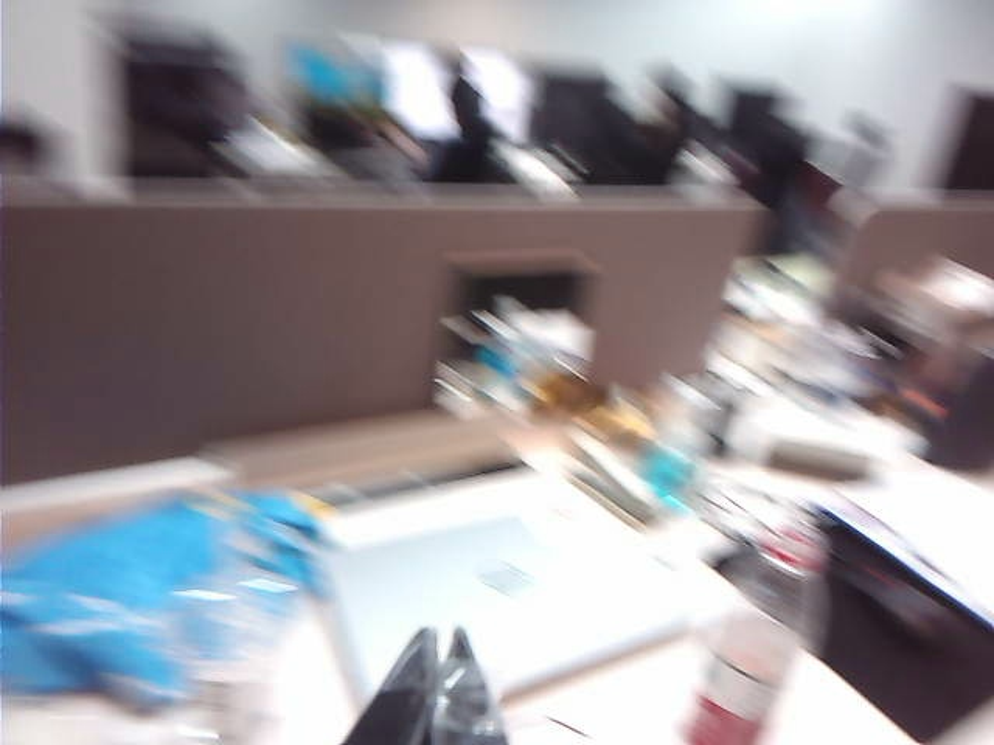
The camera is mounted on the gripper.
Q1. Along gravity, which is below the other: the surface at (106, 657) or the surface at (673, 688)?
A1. The surface at (673, 688).

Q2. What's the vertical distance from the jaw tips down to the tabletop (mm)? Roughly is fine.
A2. About 406 mm.

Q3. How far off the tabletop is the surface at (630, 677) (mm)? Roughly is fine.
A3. About 0 mm.

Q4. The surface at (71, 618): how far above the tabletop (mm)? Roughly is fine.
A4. About 41 mm.

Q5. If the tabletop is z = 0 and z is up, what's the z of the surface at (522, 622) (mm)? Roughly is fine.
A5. About 21 mm.

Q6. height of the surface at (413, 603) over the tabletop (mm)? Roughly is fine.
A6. About 22 mm.

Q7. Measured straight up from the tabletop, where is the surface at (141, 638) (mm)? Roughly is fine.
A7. About 37 mm.

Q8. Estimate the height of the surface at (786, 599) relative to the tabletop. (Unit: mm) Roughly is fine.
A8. About 195 mm.

